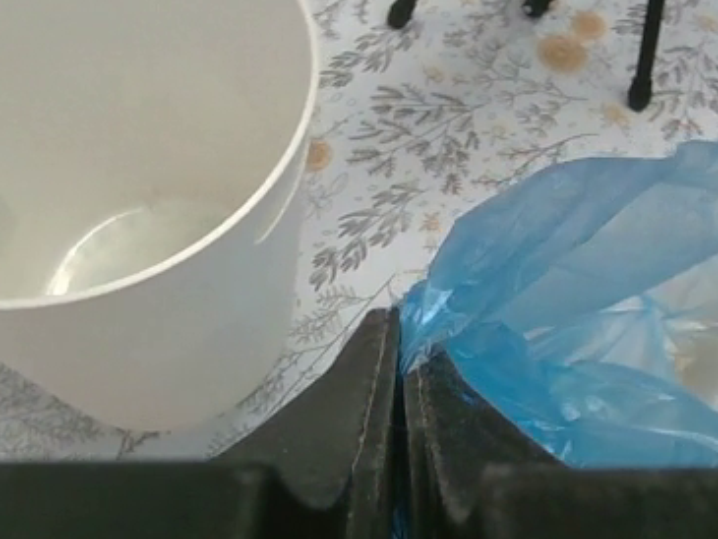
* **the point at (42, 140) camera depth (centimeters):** 42.4
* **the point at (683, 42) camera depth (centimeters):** 61.2
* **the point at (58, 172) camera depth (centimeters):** 45.2
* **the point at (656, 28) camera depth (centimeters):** 52.2
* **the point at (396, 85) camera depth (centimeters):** 57.9
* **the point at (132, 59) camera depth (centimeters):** 39.3
